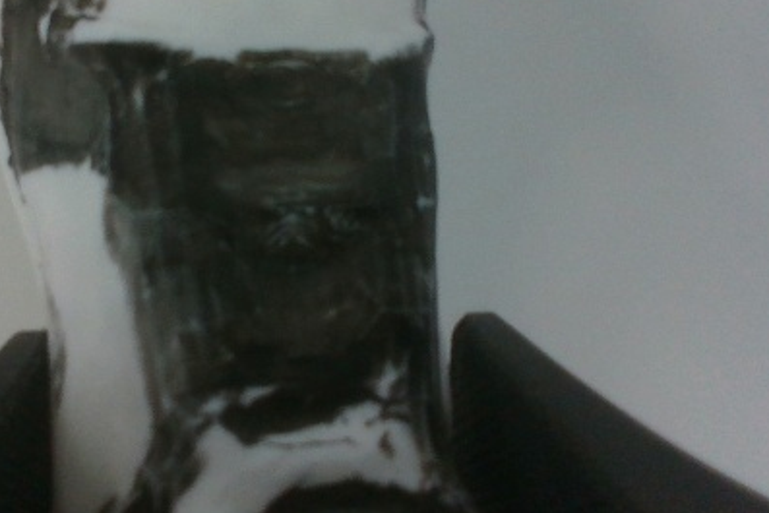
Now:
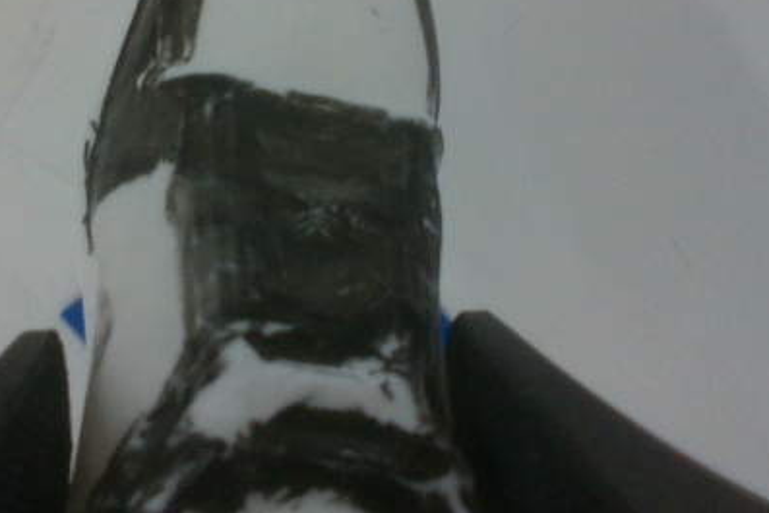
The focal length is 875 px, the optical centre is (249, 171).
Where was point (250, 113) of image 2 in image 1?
moved
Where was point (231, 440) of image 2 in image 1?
moved
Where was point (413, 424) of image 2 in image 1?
on the gripper
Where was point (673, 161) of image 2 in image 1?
out of view
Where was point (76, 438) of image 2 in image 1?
on the gripper
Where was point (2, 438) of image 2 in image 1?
on the gripper
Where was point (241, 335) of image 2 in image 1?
moved
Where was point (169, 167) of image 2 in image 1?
moved
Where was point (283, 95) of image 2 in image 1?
moved
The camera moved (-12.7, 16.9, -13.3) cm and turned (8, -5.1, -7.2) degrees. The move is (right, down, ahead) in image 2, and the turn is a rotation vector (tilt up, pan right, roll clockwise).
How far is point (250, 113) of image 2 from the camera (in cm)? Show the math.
Same point in image 1: it moved, so can't triangulate
Depth ≈ 10.7 cm
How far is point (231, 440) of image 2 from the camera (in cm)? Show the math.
Same point in image 1: it moved, so can't triangulate
Depth ≈ 9.4 cm
